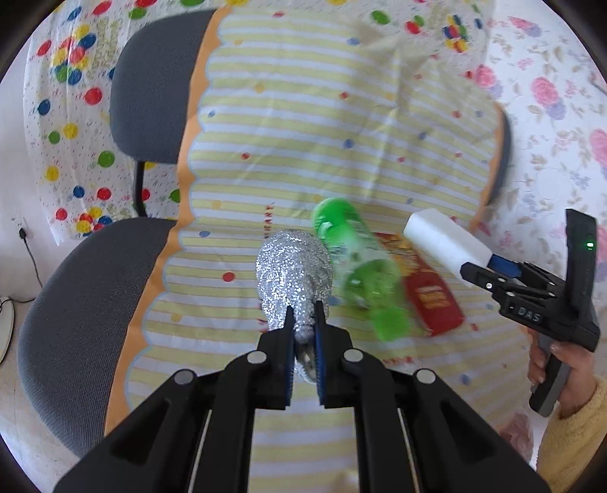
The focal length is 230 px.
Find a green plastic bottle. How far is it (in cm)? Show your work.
Position in the image: (365, 272)
Endpoints: (337, 282), (388, 254)
Size in the image = √((388 − 337)² + (282 − 254)²) = 58 px
Physical size ≈ 5.9 cm
Distance from the camera = focal length × physical size / size in the image = 230 × 5.9 / 58 = 23.4 cm
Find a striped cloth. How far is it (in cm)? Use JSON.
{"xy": [306, 110], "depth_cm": 26.5}
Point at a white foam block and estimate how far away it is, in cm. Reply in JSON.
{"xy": [433, 233], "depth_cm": 22.0}
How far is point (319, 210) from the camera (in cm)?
32.0
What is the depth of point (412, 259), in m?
0.318
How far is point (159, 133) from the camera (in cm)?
26.4
